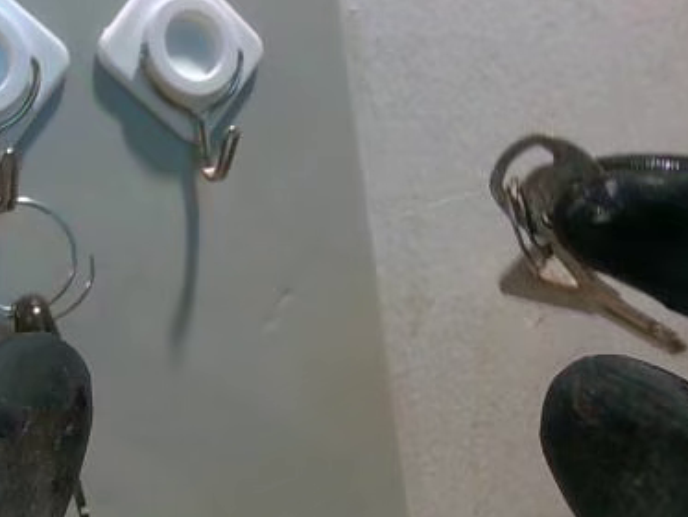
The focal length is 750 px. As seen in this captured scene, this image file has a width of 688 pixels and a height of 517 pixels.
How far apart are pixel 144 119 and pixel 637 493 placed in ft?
0.551

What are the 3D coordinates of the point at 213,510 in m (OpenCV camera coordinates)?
(-0.041, 0.080, 0.229)

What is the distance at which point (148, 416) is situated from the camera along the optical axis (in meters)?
0.214

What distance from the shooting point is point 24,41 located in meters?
0.183

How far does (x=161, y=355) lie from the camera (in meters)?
0.216

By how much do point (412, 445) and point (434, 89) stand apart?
133mm

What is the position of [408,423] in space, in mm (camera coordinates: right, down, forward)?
(24, 62, 281)

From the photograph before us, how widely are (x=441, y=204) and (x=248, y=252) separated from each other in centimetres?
8.8

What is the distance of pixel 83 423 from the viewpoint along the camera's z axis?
0.092m

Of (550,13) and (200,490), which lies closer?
(200,490)

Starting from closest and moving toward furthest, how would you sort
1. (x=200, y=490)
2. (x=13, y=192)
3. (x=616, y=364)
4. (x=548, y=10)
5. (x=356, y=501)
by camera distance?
(x=616, y=364)
(x=13, y=192)
(x=200, y=490)
(x=356, y=501)
(x=548, y=10)

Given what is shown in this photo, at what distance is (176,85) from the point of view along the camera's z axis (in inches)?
8.10

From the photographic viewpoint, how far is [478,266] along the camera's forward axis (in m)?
0.301

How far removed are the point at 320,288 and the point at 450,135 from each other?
0.083m

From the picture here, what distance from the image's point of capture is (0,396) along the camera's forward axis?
7.5 cm

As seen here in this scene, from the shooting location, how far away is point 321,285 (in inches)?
9.94

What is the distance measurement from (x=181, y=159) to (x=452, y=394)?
0.144m

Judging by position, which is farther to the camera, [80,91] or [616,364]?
[80,91]

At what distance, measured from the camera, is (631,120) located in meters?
0.356

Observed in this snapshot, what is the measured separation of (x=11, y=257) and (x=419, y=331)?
0.495ft

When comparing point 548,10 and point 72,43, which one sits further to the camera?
point 548,10

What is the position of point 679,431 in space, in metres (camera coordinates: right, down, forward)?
(0.034, 0.018, 0.079)

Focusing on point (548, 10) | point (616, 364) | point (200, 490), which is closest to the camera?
point (616, 364)
